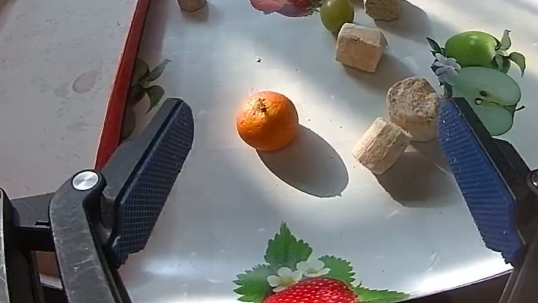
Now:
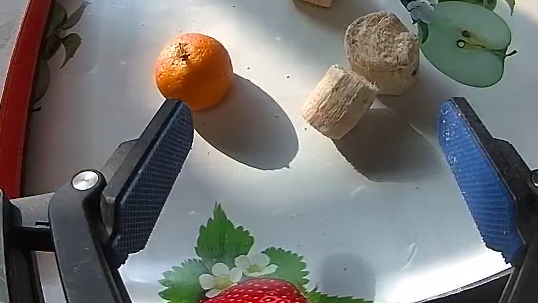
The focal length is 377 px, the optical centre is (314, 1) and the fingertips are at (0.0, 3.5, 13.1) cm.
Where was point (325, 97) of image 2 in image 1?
[372, 141]
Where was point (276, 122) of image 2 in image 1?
[331, 161]
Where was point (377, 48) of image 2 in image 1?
[411, 105]
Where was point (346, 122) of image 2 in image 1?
[387, 160]
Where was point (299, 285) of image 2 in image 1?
[347, 282]
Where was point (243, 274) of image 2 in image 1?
[303, 275]
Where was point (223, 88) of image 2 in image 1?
[291, 134]
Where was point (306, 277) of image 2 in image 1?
[353, 276]
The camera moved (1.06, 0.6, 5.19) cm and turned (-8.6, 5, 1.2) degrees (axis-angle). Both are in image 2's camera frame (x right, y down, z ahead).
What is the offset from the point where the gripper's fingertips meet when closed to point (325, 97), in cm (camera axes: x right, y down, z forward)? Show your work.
Match in image 1: (372, 141)
Lens distortion: too large to triangulate
Depth by eye ≈ 14.9 cm
Right of the camera = (x - centre x) * depth / focal length = (325 - 314) * 14.9 / 377 = 0.4 cm
Down from the camera = (y - centre y) * depth / focal length = (97 - 1) * 14.9 / 377 = 3.8 cm
Offset = (right, down, depth) - fingertips = (0.4, 3.8, 14.9) - (0.0, 3.5, 13.1) = (0.4, 0.3, 1.8) cm
Would the fingertips close on that exact spot? no
